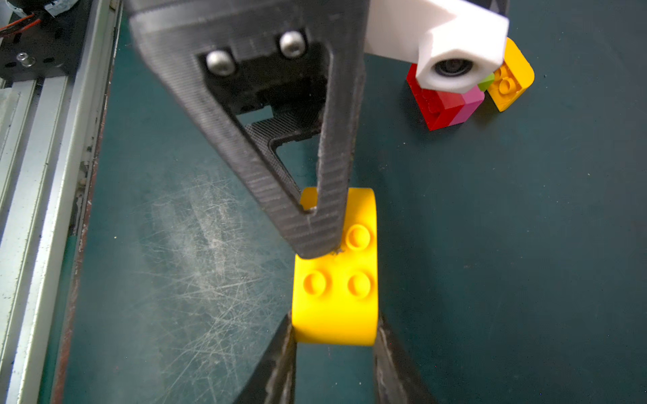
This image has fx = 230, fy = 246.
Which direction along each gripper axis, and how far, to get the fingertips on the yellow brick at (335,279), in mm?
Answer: 3 mm to the right, 22 mm up, 3 mm forward
